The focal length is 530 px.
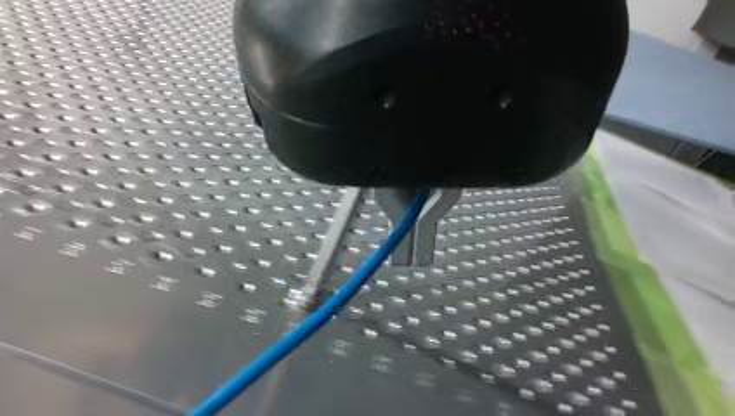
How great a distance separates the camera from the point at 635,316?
13.62 inches

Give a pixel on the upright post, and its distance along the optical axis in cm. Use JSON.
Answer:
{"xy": [337, 234], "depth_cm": 22.7}

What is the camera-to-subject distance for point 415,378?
0.753 feet

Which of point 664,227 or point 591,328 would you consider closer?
point 591,328

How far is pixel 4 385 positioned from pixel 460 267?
9.01 inches

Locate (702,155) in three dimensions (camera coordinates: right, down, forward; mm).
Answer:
(541, -114, 869)

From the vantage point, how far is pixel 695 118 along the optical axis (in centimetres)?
89.5

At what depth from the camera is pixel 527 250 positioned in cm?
36.9

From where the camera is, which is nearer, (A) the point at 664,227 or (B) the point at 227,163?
(B) the point at 227,163

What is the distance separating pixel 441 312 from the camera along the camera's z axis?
0.900ft

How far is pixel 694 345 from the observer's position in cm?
34.0

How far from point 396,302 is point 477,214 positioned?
0.464 feet

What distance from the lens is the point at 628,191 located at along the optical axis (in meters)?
0.576

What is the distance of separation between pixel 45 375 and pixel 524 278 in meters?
0.260

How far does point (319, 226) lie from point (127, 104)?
0.153m

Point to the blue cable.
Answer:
[330, 307]

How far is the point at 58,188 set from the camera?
25.1 cm

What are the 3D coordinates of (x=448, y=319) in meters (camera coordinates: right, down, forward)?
(0.039, 0.049, 0.272)

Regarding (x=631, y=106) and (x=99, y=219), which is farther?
(x=631, y=106)
